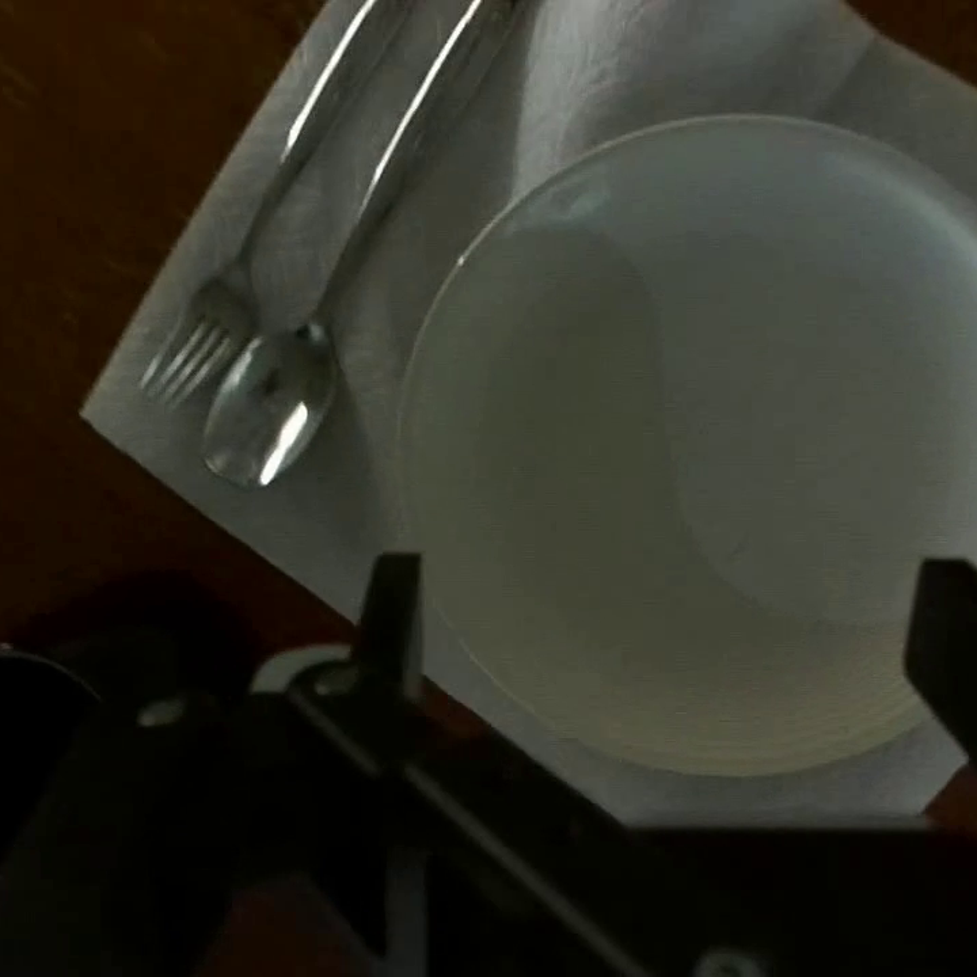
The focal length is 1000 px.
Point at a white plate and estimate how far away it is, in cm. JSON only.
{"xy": [737, 388], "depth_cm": 34.8}
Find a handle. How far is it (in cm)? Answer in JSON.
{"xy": [334, 92], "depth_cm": 35.6}
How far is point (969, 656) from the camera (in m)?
0.146
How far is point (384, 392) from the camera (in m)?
0.369
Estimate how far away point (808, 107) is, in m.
0.333
